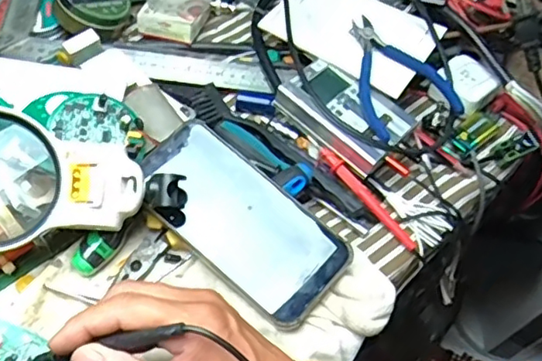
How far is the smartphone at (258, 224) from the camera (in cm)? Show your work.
Edge pixels: (153, 149), (324, 295)
Physical span across the view: about 16.4 cm
Span in the image = sqrt((324 - 153)^2 + (295 - 149)^2) = 225 px
Focal length: about 600 px
Depth = focal length * physical span / span in the image = 600 * 16.4 / 225 = 43.7 cm
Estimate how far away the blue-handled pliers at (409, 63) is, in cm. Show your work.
Edge pixels: (352, 23), (463, 113)
Physical span across the view: about 12.2 cm
Span in the image = sqrt((463 - 352)^2 + (113 - 23)^2) = 143 px
Depth = focal length * physical span / span in the image = 600 * 12.2 / 143 = 51.2 cm
